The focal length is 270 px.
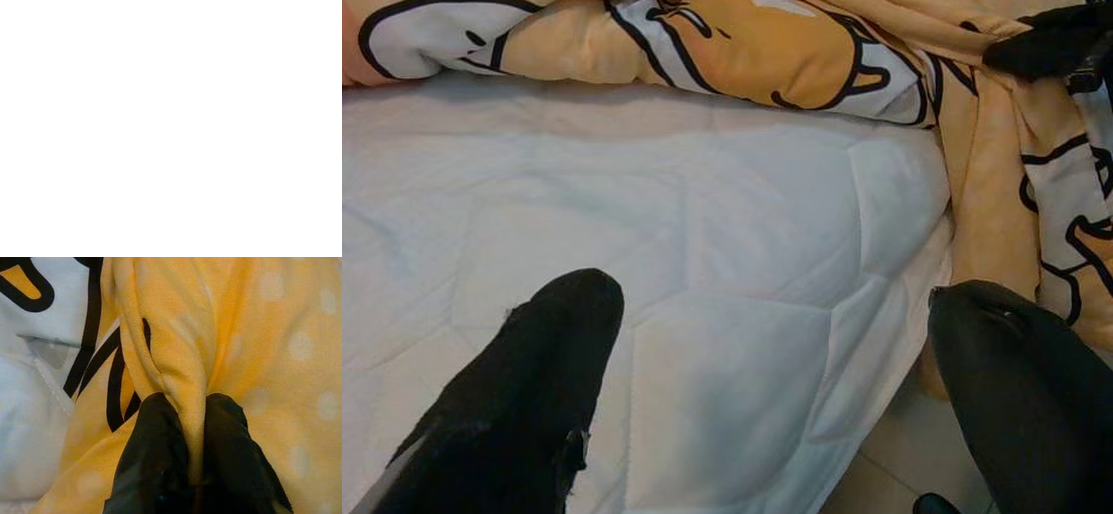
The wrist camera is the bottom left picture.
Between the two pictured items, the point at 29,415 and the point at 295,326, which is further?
the point at 29,415

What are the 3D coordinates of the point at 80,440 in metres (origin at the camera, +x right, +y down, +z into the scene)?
(-0.041, 0.025, 0.124)

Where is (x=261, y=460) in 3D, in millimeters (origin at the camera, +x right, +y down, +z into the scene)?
(22, 18, 66)

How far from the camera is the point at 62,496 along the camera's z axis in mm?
104

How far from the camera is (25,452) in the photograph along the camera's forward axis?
0.444ft

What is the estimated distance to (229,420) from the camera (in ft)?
0.25

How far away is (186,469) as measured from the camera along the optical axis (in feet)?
0.23

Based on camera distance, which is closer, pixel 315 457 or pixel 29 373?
pixel 315 457

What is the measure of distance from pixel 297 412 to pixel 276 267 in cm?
5.5

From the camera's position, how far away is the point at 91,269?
0.14 m

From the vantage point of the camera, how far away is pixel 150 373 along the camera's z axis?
90 millimetres

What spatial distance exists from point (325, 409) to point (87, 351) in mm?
115

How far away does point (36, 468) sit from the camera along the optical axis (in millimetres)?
139

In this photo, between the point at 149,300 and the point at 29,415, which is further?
the point at 29,415

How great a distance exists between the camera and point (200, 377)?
0.277ft

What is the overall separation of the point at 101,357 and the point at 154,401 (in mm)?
58

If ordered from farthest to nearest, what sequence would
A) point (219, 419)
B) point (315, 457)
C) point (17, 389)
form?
point (17, 389), point (315, 457), point (219, 419)

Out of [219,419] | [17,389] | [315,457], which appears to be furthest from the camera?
[17,389]

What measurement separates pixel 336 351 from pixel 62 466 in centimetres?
13.0

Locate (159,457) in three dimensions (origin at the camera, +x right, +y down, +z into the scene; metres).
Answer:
(-0.003, 0.017, 0.063)

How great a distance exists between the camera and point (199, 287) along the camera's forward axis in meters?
0.10

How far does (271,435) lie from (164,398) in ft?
0.14

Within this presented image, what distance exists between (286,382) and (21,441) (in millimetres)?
125
